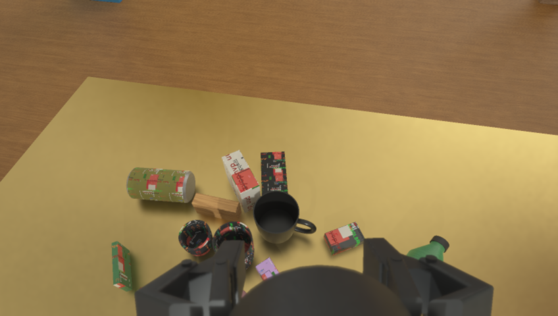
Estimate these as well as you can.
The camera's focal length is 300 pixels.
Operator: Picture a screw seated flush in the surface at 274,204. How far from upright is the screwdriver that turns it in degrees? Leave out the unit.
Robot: 83
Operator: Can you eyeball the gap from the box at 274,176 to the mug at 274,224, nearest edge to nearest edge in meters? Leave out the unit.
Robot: 0.005
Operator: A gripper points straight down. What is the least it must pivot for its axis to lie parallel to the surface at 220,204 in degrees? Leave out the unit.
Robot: 90
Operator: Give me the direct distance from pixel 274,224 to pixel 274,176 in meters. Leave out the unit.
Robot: 0.102
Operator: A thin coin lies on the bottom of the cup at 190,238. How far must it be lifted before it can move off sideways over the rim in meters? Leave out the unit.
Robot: 0.046
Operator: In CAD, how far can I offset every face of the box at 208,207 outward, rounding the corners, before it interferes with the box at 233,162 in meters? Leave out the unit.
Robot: 0.005
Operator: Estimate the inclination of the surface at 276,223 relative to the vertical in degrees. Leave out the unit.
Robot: 90
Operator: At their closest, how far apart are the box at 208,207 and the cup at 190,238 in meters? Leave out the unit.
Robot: 0.030
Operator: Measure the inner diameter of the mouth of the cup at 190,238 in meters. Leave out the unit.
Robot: 0.050
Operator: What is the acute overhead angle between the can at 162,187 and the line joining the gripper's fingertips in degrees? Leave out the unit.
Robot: 5
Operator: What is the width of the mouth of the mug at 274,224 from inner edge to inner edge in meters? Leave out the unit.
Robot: 0.082
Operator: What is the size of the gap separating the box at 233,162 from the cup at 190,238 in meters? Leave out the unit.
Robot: 0.076
